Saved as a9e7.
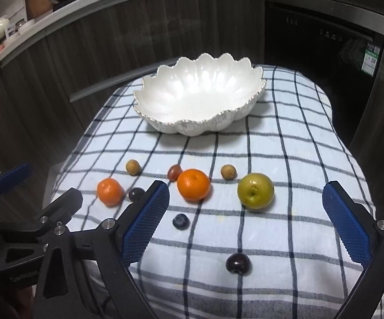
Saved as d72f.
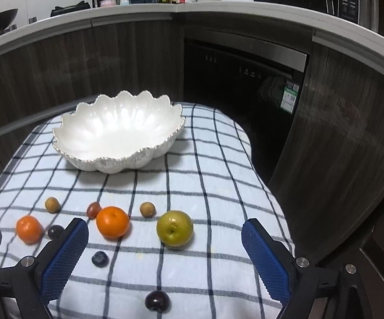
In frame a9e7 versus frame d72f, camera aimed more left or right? left
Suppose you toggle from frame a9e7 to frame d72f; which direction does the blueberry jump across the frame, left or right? left
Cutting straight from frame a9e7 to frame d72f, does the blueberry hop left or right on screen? left
